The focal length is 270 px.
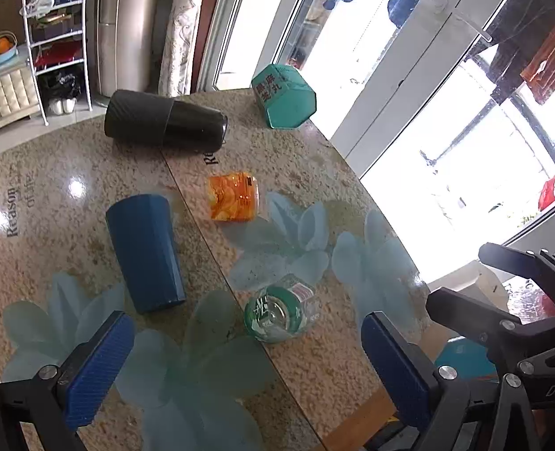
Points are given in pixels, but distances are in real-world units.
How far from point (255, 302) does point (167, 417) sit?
166 mm

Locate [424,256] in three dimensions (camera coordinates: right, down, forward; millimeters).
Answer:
(1006, 202, 1667)

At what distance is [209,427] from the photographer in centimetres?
23.3

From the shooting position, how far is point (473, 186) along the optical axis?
167.5cm

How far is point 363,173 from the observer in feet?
2.91

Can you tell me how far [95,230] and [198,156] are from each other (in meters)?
0.20

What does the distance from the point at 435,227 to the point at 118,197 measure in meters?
2.10

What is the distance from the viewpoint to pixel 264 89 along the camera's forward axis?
0.46 m

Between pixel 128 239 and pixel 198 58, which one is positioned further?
pixel 198 58

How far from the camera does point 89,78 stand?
119.1cm

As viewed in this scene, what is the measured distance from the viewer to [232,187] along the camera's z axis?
12.68 inches

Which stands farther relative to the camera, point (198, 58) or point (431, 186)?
point (431, 186)

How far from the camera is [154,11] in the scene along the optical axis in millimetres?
1070

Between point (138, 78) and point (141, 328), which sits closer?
point (141, 328)

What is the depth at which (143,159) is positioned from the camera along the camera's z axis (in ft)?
1.21

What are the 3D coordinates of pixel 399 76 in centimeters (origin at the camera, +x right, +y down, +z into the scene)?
(35.6, -42.2, 63.9)

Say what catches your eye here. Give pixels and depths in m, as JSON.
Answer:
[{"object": "dark blue cup", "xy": [145, 252], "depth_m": 0.246}, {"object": "orange cup", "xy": [233, 197], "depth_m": 0.321}, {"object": "flowered table", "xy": [302, 385], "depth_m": 0.294}, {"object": "white shelf rack", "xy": [55, 47], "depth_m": 0.940}, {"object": "black cup", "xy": [165, 123], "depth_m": 0.337}, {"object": "teal hexagonal cup", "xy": [283, 97], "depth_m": 0.437}]

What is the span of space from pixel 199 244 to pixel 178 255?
0.03 m
